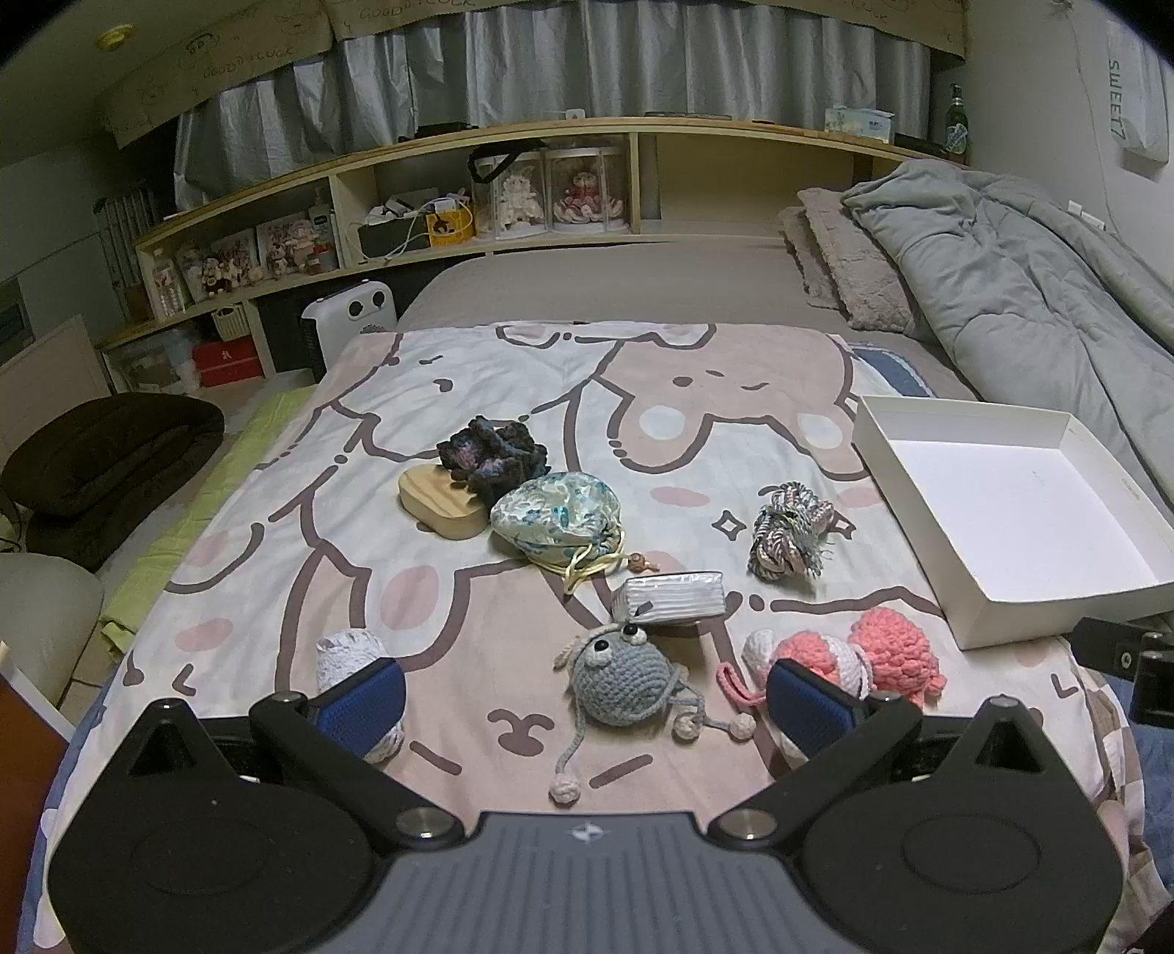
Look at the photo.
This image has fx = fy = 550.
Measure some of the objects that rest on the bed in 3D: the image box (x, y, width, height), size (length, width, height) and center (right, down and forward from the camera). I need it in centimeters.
gray crocheted toy: [549, 624, 206, 181]; [11.1, 6.8, 4.7]; [2.8, 11.5, 26.4] cm

